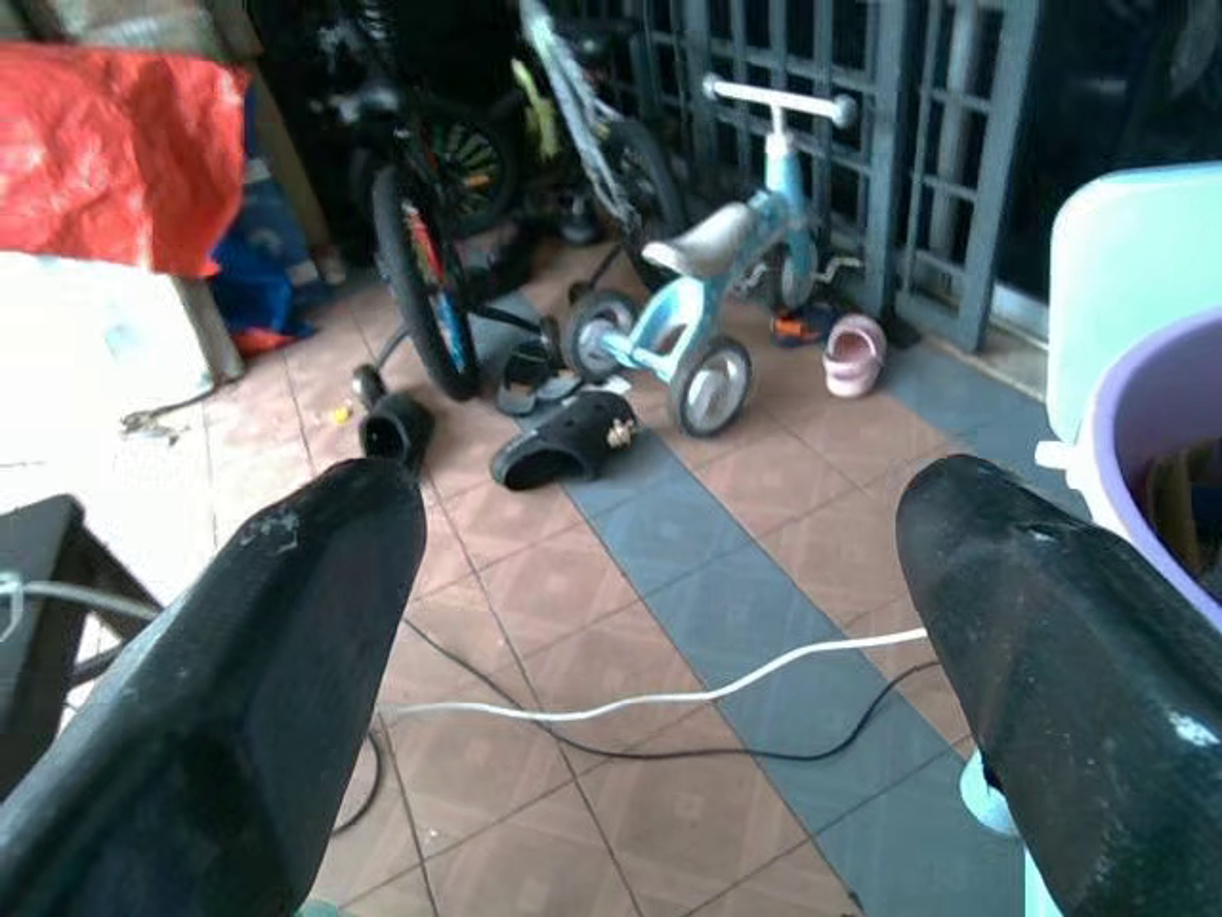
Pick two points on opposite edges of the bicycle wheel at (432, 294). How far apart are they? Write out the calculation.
Actual size ≈ 41.9 cm
Opposite edges: (383, 169), (472, 393)
Size in pixels = √((472 - 383)² + (393 - 169)²) = 241 px
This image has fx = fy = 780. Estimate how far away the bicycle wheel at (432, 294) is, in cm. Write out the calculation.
Distance = focal length · actual size / size in pixels = 780 · 41.9 / 241 = 135.6 cm
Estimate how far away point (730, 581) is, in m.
1.123
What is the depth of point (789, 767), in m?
0.917
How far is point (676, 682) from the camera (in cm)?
101.9
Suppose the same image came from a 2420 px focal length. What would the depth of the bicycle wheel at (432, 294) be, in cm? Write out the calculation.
Distance = focal length · actual size / size in pixels = 2420 · 41.9 / 241 = 420.7 cm
